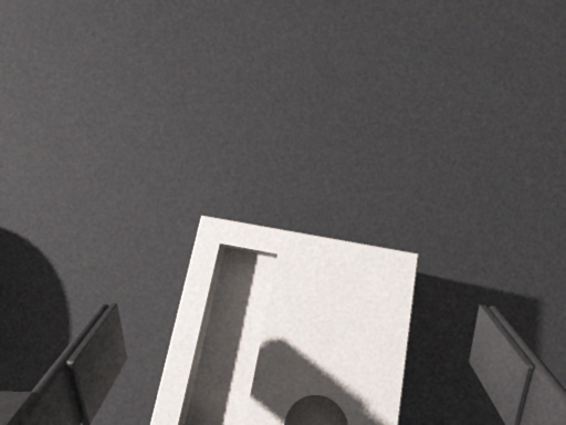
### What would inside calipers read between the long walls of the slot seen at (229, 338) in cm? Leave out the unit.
2.2

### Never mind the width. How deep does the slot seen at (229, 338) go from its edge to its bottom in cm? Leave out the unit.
1.0

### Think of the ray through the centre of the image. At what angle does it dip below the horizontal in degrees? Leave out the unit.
76

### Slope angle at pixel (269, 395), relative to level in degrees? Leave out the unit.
0

